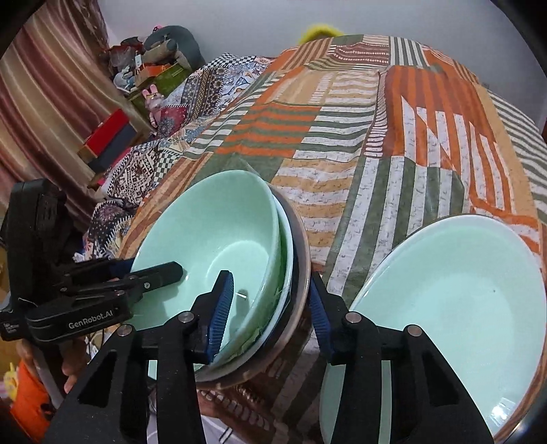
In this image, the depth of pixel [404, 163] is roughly 13.7 cm.
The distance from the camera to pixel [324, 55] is 44.9 cm.
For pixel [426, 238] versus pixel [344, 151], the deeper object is pixel [344, 151].
